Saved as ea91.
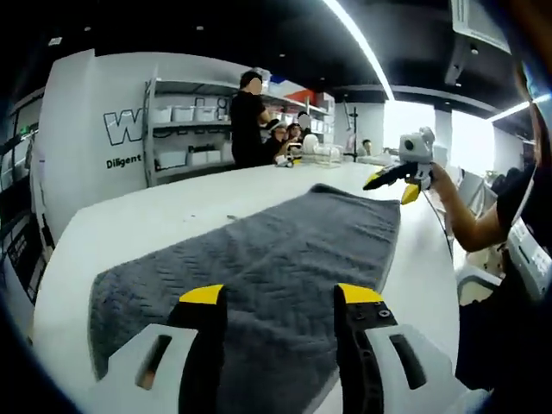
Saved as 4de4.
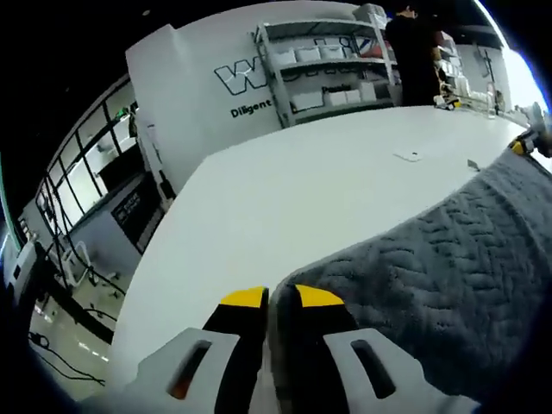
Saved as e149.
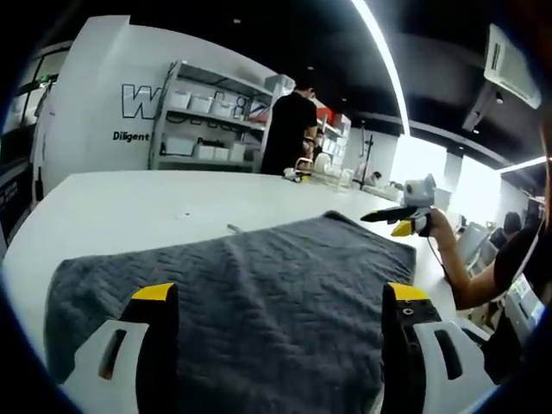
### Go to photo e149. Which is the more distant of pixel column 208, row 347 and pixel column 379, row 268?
pixel column 379, row 268

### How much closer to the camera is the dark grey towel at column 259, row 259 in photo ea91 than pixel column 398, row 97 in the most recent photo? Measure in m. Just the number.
2.20

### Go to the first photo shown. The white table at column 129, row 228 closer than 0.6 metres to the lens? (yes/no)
yes

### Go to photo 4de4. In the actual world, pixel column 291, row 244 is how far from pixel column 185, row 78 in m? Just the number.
2.48

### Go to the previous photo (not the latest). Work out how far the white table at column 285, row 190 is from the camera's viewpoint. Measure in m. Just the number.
0.27

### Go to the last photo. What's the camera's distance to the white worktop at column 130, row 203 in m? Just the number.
0.36

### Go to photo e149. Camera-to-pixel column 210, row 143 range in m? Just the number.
2.58

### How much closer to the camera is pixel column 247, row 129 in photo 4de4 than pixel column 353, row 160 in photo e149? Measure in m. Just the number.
3.15

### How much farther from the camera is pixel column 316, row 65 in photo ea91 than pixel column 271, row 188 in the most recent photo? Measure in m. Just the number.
2.27

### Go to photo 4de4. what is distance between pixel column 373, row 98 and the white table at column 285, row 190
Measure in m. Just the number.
2.55

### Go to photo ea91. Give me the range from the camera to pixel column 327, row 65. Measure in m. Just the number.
3.16

